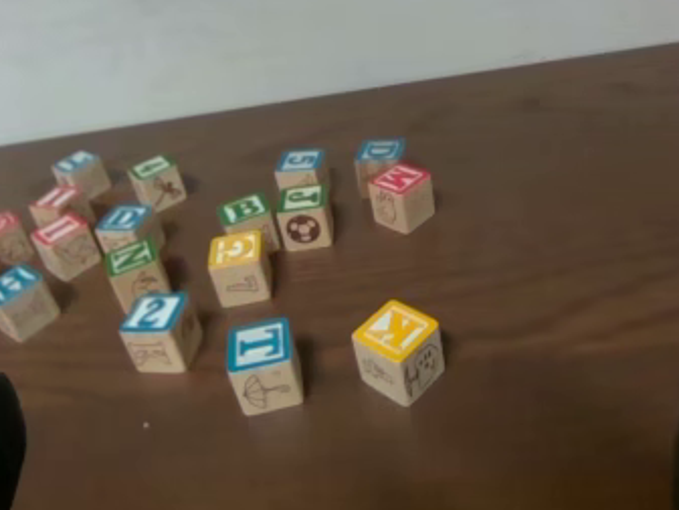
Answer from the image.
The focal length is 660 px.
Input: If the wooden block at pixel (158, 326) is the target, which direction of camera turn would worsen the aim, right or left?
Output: right
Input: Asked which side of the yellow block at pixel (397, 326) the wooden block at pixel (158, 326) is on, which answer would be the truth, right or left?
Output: left
